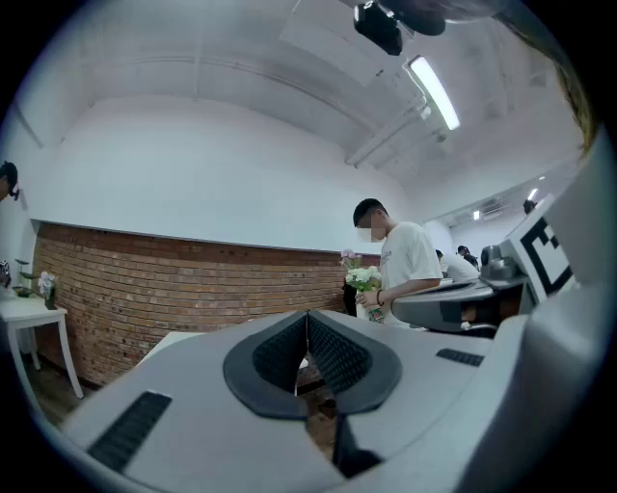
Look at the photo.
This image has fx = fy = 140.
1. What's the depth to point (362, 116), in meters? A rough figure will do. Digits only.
1.5
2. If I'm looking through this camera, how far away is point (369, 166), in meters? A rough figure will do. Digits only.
2.3
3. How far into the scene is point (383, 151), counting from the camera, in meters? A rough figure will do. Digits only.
2.1
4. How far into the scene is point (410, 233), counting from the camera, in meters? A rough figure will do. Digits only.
0.6
